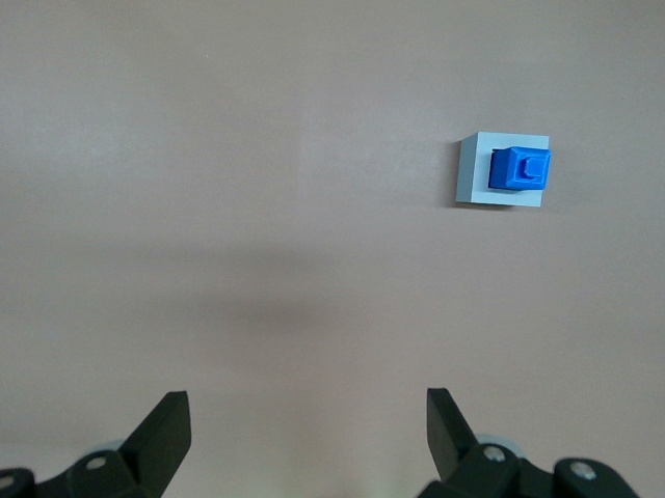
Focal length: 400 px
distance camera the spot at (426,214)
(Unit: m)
0.601
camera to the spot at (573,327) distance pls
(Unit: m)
0.609
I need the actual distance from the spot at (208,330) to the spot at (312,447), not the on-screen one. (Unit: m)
0.255
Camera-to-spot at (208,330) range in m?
0.635
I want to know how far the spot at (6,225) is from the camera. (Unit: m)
0.630
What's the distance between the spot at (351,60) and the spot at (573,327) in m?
0.523
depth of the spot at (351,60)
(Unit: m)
0.581
